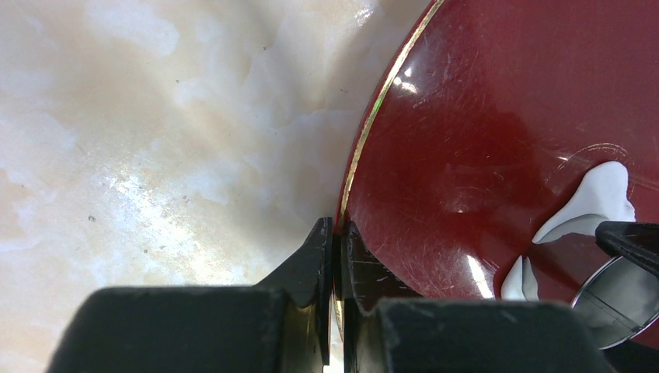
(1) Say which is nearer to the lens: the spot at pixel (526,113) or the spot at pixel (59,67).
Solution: spot at pixel (59,67)
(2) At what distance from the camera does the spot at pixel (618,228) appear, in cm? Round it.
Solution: 16
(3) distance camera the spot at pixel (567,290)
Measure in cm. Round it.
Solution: 19
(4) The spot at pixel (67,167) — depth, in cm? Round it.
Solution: 12
